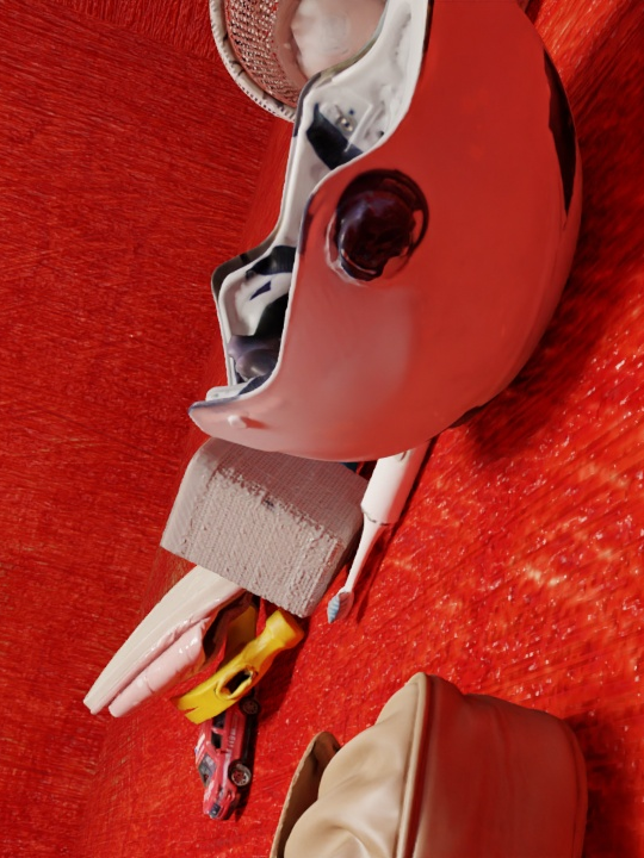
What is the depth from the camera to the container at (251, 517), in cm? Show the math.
Opposite edges: (184, 472), (350, 556)
Physical size across the line of sight ≈ 12.8 cm
Size in pixels = √((350 - 184)² + (556 - 472)²) = 186 px
Focal length ≈ 1090 px
Depth = focal length × physical size / size in pixels = 1090 × 12.8 / 186 = 75.0 cm
